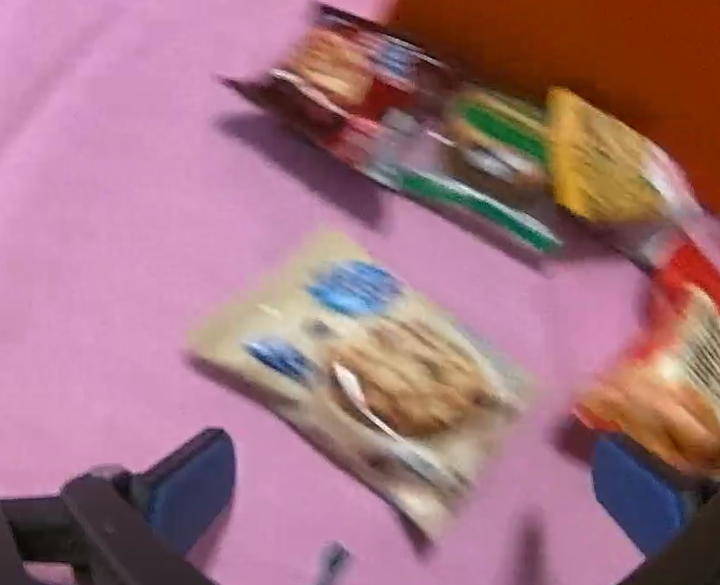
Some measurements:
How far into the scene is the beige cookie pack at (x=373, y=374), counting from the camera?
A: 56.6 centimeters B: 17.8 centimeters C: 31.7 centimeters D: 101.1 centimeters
B
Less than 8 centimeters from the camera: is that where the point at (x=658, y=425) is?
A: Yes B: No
B
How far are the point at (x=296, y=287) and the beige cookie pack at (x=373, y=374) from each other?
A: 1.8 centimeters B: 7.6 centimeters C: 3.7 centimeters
C
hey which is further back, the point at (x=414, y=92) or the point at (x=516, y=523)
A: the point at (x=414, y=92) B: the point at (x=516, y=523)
A
